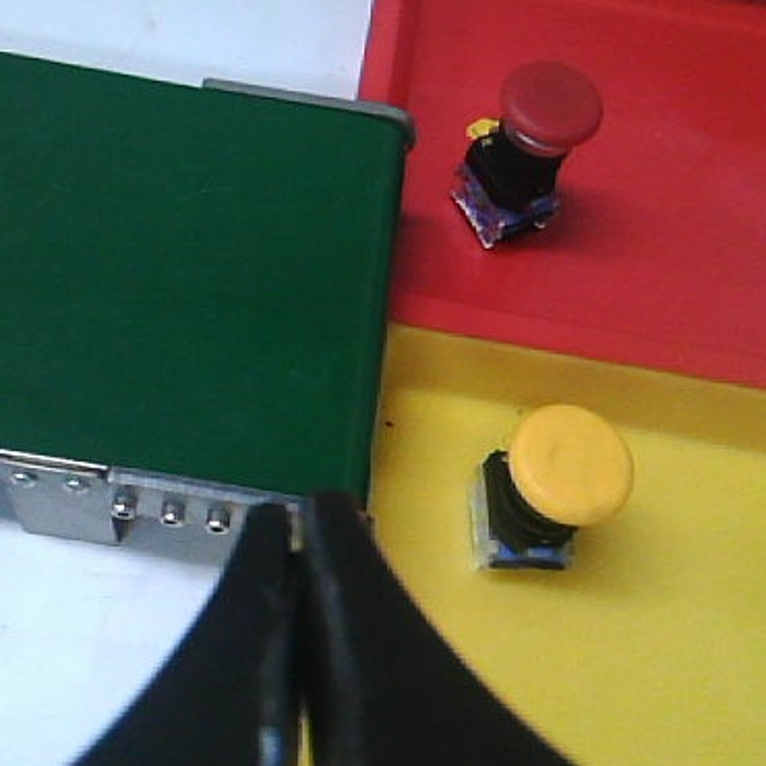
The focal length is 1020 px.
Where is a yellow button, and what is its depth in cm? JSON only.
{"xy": [572, 464], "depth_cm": 31.0}
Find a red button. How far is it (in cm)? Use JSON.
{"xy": [549, 98], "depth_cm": 37.2}
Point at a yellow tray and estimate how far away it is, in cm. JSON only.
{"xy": [742, 655], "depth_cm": 35.6}
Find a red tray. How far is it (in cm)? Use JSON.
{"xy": [756, 230], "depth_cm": 44.5}
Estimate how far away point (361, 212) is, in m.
0.353
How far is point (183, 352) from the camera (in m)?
0.322
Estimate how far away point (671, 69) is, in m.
0.490
